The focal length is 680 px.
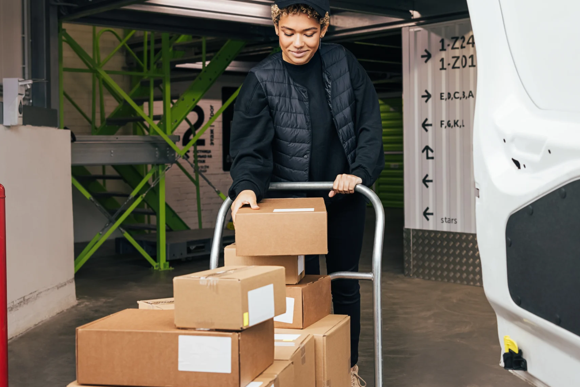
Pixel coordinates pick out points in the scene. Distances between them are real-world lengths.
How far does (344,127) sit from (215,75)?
5785 mm

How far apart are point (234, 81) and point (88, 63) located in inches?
165

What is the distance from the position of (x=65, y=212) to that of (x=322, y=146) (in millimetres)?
3520

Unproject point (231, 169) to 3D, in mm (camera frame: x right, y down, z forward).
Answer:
(-208, -85, 2436)

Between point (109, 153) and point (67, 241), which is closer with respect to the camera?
point (67, 241)

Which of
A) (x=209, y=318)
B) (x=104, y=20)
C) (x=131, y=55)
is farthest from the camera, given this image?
(x=131, y=55)

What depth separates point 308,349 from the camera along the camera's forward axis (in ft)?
7.09

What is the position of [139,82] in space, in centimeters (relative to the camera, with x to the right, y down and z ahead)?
(-191, -142, 870)

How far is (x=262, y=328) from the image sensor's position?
1.84 m

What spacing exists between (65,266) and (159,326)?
396 centimetres

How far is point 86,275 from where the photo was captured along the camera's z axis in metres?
6.88

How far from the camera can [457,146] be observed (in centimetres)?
596

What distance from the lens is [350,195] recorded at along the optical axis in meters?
2.60

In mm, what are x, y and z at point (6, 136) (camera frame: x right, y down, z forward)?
(-1860, -378, 4554)

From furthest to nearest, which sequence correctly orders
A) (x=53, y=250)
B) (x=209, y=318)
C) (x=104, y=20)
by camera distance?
(x=104, y=20), (x=53, y=250), (x=209, y=318)

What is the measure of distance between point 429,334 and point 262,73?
2695mm

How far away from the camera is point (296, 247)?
213 centimetres

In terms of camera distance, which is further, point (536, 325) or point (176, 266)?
point (176, 266)

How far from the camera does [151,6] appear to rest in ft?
18.8

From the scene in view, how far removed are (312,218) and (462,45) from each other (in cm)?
420

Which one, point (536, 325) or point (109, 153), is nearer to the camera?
point (536, 325)

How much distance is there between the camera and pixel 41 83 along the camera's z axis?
5.45 meters

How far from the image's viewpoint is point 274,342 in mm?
2034
